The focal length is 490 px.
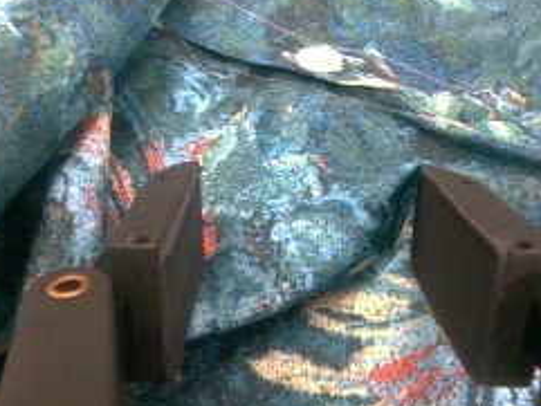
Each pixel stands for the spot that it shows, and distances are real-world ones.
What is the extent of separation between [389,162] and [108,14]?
0.069 meters

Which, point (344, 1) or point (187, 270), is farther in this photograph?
point (344, 1)

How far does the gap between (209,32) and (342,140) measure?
0.052m

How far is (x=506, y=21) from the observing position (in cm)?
16.1

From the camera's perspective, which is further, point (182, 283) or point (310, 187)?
point (310, 187)

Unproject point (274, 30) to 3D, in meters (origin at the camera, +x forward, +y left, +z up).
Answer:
(0.140, -0.001, 0.051)

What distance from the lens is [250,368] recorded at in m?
0.090

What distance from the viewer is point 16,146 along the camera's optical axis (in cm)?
8.7

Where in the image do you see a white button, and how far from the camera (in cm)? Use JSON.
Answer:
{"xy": [319, 57], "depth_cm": 13.5}

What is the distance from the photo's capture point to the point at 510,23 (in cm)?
16.1

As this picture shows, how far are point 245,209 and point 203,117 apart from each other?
0.030 m

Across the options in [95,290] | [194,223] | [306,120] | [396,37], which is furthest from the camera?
[396,37]

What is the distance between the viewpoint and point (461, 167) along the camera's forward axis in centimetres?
11.2

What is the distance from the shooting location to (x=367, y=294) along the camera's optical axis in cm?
9.7

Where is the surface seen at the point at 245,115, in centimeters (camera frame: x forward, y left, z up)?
(11.5, 0.6, 2.1)

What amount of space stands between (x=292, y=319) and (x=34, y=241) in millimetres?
50

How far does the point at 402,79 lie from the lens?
5.33 inches

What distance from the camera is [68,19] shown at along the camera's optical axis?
0.312 feet
